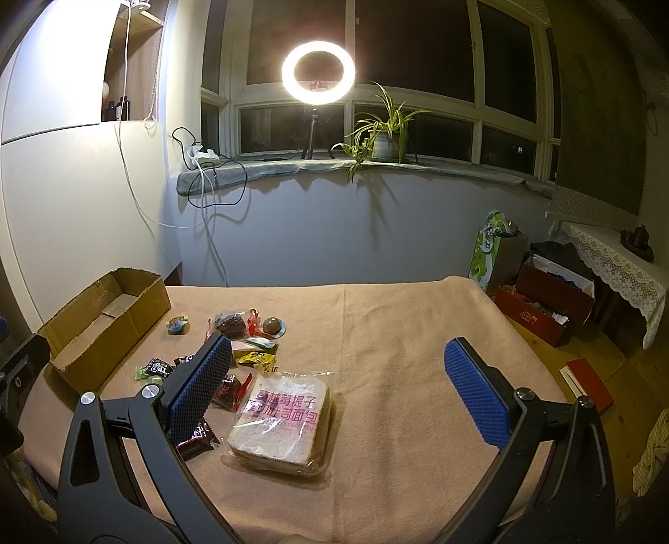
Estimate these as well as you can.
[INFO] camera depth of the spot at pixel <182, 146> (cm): 76.7
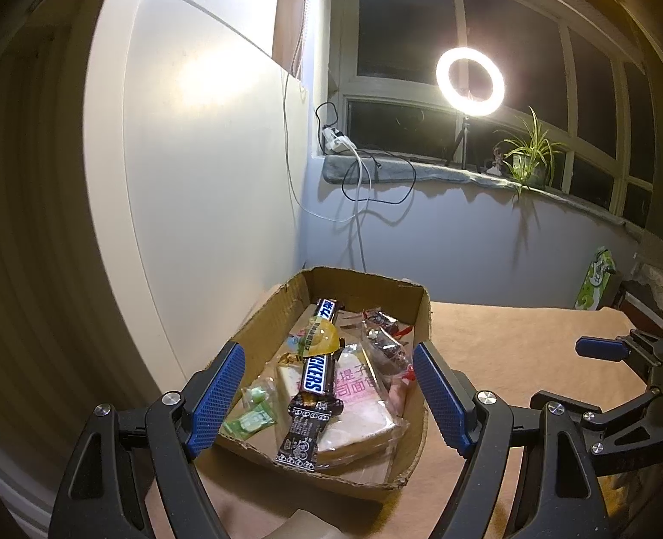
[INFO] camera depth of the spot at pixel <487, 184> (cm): 63.5
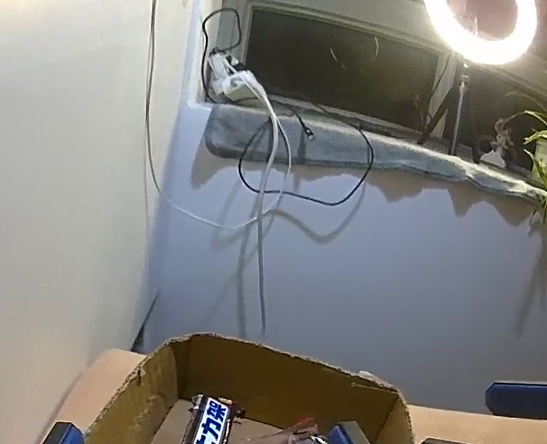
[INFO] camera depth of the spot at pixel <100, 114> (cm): 32.2
